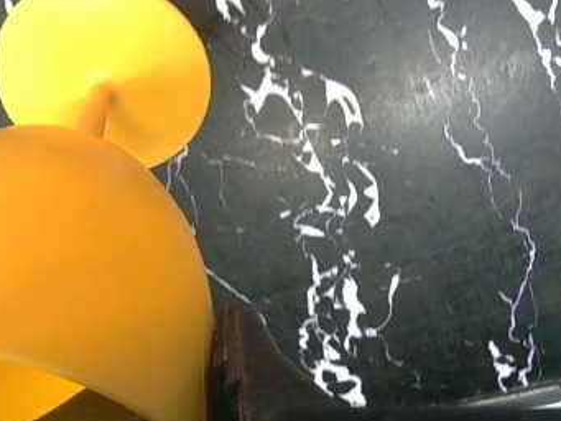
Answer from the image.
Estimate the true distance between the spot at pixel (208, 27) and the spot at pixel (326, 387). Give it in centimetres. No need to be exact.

Around 22 cm.

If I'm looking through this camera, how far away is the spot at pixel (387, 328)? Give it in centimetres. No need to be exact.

I'd estimate 36 cm.

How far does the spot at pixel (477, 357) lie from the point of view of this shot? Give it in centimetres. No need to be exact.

37 cm.

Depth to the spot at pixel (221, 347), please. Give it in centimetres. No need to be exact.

Its depth is about 12 cm.

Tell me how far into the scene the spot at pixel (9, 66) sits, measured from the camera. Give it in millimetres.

The camera is 217 mm from the spot at pixel (9, 66).

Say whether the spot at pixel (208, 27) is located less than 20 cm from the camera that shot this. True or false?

false

